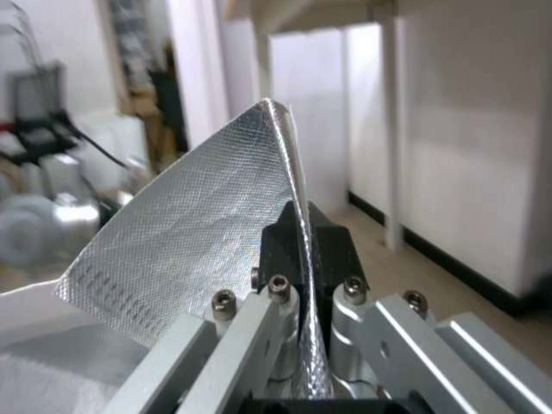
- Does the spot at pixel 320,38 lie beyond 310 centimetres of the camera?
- No
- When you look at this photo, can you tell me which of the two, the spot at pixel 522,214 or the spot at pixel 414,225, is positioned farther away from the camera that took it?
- The spot at pixel 414,225
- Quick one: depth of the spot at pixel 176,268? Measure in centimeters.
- Approximately 16.3 centimetres
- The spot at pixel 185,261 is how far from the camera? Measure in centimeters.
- Approximately 16.3 centimetres
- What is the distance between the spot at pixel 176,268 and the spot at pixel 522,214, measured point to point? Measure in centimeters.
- Approximately 90.9 centimetres
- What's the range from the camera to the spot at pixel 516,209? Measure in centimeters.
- Approximately 74.0 centimetres
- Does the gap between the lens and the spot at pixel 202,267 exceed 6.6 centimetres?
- Yes
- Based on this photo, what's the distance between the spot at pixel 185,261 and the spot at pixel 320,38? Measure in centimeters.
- Approximately 134.0 centimetres
